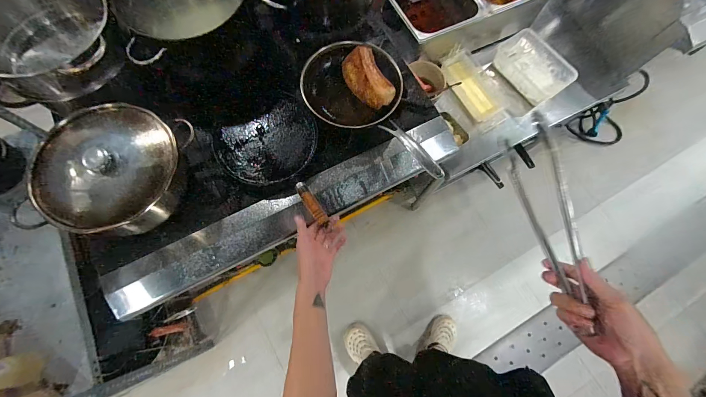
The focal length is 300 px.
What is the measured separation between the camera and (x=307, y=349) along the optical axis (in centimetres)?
49.1

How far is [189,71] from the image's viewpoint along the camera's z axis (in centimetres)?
66.2

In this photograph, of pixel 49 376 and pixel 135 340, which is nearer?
pixel 49 376

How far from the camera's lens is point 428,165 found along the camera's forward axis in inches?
25.05

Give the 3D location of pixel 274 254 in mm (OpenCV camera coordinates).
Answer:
(-355, 255, 1344)

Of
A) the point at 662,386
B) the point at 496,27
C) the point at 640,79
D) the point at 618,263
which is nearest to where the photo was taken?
the point at 662,386

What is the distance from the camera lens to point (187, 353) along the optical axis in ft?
3.984

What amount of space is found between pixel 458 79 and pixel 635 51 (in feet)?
2.117

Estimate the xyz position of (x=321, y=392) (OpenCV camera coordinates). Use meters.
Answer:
(-0.049, 0.301, 0.460)

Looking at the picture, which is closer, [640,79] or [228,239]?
[228,239]

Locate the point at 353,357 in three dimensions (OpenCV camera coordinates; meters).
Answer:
(0.001, 0.678, 1.263)

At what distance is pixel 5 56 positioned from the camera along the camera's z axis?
0.638 meters

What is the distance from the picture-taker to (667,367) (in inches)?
13.92

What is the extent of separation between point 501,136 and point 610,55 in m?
0.650

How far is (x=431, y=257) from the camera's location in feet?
4.694

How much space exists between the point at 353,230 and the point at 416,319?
504 mm

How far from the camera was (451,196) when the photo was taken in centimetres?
141.1

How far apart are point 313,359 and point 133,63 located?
0.694m

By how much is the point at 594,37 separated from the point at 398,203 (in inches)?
40.88

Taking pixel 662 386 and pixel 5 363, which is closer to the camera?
pixel 662 386

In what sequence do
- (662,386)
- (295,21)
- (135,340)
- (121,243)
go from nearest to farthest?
1. (662,386)
2. (121,243)
3. (295,21)
4. (135,340)

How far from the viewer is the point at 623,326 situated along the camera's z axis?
37.5cm

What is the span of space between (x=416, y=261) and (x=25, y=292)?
1.338m
